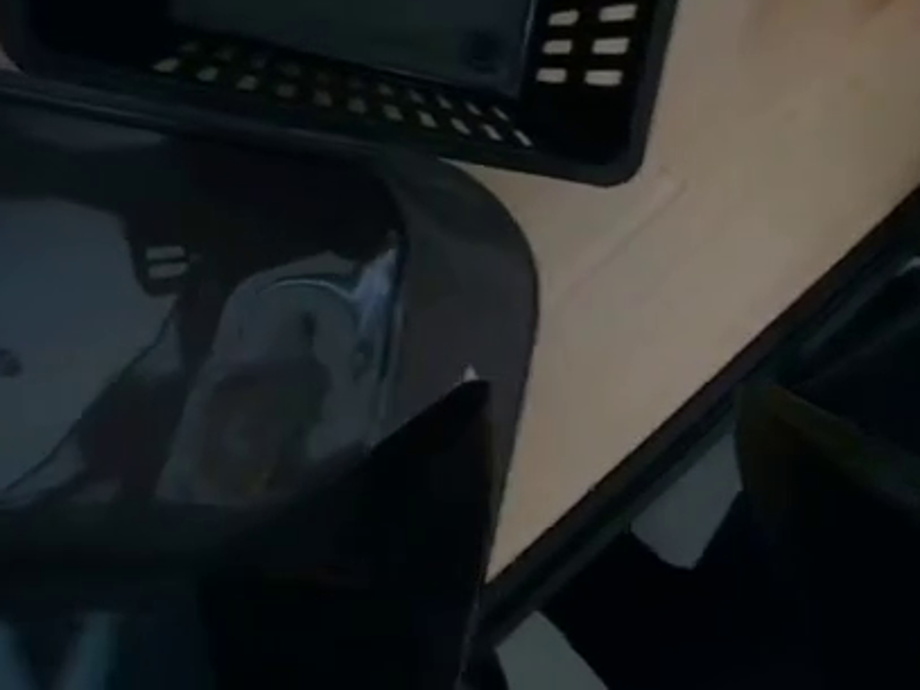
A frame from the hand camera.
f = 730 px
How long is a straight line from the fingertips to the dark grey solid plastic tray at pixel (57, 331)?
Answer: about 149 millimeters
